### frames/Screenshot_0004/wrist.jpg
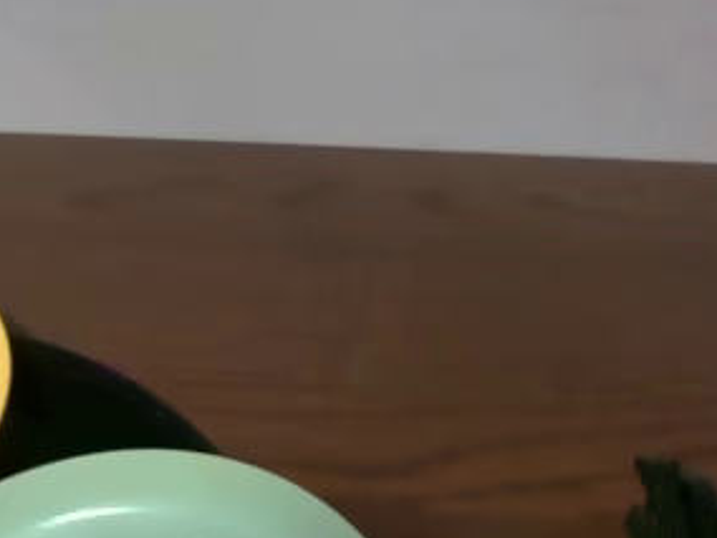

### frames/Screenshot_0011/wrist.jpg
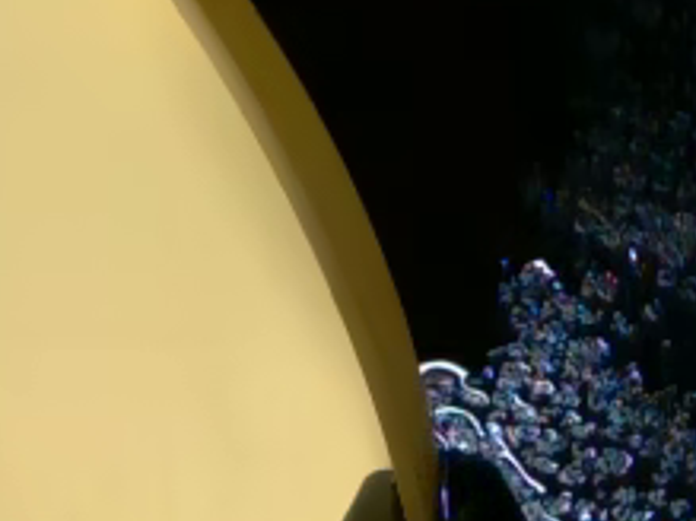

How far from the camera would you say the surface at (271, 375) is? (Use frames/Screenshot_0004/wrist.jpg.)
About 376 mm
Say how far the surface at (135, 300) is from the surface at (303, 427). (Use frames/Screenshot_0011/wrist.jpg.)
About 28 mm
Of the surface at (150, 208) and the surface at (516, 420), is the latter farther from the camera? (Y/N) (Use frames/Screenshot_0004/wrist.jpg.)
N
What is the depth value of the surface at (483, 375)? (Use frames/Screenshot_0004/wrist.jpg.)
About 396 mm
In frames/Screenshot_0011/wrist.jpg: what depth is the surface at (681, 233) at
About 149 mm
